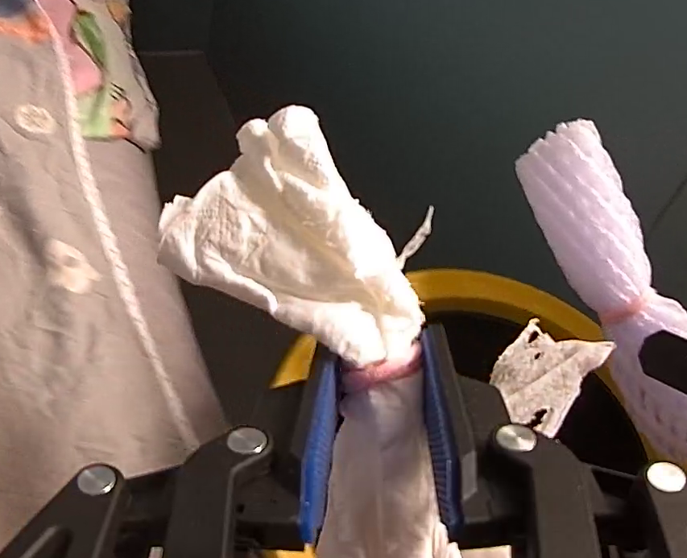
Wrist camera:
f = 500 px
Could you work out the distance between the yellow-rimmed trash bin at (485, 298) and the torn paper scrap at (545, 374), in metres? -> 0.207 metres or so.
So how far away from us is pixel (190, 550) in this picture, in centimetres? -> I'd say 5.7 centimetres.
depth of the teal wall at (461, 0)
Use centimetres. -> 49.5 centimetres or so.
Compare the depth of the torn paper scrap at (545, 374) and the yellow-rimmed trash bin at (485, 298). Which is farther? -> The yellow-rimmed trash bin, I'd say.
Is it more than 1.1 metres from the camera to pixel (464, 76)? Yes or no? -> no
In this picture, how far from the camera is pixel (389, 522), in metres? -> Depth: 0.105 metres.
